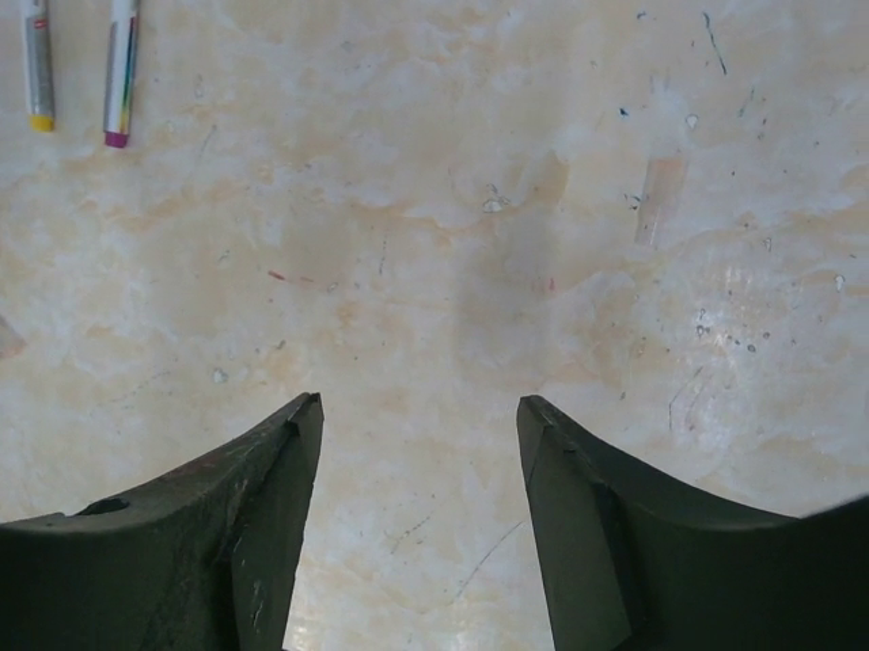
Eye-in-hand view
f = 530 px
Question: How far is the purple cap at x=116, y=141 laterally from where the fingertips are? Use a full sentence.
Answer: The off-center distance of the purple cap at x=116, y=141 from the gripper centerline is 16 cm to the left.

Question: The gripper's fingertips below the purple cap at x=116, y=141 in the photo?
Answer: Yes.

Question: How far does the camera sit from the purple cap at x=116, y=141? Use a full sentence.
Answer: The purple cap at x=116, y=141 appears at a camera distance of 27 cm.

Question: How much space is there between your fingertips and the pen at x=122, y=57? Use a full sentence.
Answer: The distance separating the pen at x=122, y=57 from the fingertips is 24 cm.

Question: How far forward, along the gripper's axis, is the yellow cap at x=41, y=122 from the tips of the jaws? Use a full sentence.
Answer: The axial distance from the jaws to the yellow cap at x=41, y=122 is 18 cm.

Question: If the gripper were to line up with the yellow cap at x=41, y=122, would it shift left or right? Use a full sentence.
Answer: Relative to the end effector, the yellow cap at x=41, y=122 falls on the left.

